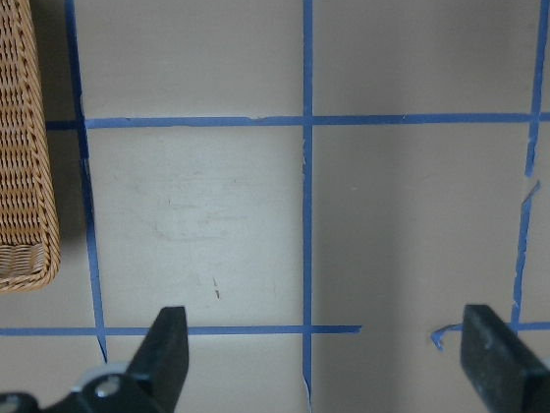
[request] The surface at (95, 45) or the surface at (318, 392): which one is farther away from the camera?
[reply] surface at (318, 392)
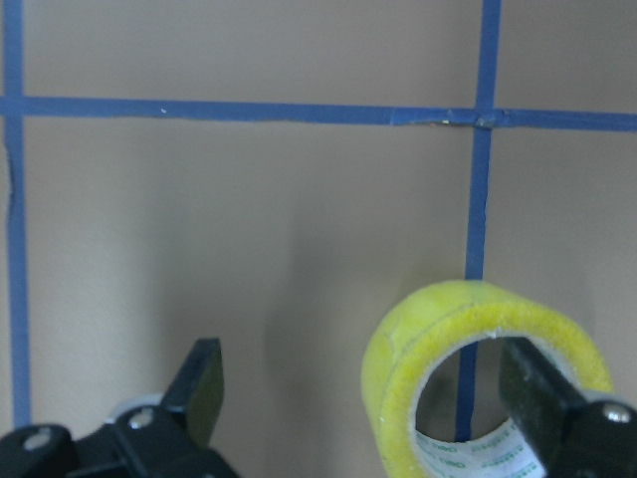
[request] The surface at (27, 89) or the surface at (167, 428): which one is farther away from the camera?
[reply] surface at (27, 89)
